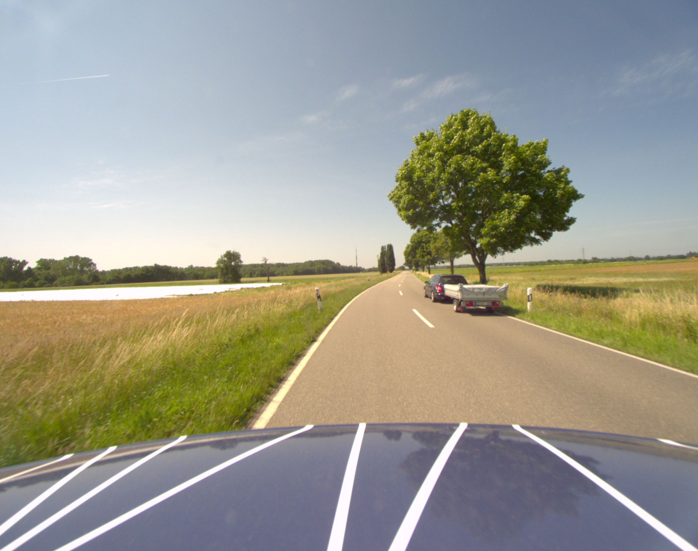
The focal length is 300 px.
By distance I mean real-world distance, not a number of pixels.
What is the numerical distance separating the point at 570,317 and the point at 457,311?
12.6ft

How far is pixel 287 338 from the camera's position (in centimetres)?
702

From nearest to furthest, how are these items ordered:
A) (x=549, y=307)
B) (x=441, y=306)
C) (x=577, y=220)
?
1. (x=549, y=307)
2. (x=441, y=306)
3. (x=577, y=220)

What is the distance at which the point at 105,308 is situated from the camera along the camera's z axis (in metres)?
24.0

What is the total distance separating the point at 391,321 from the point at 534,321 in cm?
445

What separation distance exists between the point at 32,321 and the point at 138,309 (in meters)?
5.14

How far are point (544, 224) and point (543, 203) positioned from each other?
50.2 inches

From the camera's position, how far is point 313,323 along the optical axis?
915cm

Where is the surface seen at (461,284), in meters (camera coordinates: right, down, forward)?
(4.80, 0.40, 12.33)

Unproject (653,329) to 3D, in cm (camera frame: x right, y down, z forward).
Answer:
(722, 129, 670)

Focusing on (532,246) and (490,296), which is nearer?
(490,296)

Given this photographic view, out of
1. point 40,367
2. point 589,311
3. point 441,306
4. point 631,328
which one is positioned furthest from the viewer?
point 441,306

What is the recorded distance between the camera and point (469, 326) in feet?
29.3

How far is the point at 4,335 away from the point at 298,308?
12.5m

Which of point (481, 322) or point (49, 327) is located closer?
point (481, 322)

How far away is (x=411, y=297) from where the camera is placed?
18890 millimetres

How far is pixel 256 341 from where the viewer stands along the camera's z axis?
7263 mm

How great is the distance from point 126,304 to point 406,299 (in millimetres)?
26815

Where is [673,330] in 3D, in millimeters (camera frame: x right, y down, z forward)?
(7195, 1223, 6246)

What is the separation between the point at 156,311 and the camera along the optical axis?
818 inches

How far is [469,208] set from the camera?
1782 centimetres

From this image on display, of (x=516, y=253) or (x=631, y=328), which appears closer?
(x=631, y=328)

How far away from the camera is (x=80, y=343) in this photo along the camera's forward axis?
30.9ft
